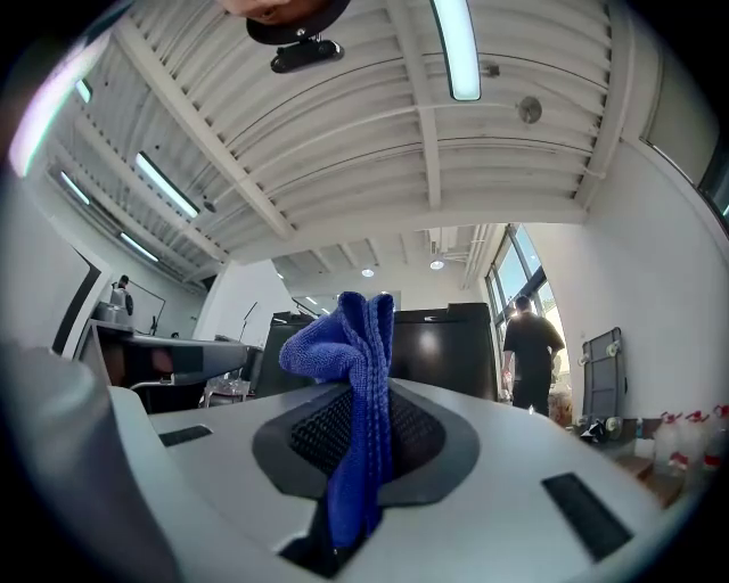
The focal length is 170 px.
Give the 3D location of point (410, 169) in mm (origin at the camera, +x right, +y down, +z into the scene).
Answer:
(405, -1218, 1475)

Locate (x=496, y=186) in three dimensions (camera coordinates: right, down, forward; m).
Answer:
(1.373, -1.148, 1.448)

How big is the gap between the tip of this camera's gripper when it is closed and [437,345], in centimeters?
13.7

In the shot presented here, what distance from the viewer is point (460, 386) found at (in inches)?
6.74

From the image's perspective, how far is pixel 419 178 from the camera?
5.087 feet

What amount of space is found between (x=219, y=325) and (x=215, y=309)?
292 mm

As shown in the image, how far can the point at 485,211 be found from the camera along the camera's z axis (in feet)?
4.90

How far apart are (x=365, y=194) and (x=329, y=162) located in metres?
0.52

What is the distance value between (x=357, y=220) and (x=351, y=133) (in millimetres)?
940

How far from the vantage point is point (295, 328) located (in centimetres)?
30.8

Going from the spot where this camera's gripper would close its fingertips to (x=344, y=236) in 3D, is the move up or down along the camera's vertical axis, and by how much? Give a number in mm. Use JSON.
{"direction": "up", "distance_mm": 729}

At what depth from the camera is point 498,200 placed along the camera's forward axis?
1472mm

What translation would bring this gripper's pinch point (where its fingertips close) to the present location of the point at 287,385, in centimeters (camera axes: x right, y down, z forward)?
(-12.2, 9.5, 12.8)

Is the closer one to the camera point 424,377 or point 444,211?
point 424,377

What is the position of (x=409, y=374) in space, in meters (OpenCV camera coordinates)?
(0.047, 0.098, 0.191)

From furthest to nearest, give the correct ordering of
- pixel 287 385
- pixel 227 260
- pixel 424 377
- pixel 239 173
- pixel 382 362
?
1. pixel 227 260
2. pixel 239 173
3. pixel 287 385
4. pixel 424 377
5. pixel 382 362

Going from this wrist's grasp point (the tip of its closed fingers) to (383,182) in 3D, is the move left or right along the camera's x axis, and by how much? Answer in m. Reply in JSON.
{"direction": "right", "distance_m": 0.150}

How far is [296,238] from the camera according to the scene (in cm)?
225.0

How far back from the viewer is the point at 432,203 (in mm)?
1576

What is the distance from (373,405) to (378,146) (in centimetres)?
186.5

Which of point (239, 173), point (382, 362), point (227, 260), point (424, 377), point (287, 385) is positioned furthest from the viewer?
point (227, 260)

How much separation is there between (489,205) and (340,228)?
172.0 centimetres

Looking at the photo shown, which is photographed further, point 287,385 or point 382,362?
point 287,385

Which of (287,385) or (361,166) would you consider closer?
(287,385)

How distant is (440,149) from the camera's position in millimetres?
1260

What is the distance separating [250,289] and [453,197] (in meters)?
3.85

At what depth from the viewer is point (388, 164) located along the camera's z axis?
146.6 centimetres
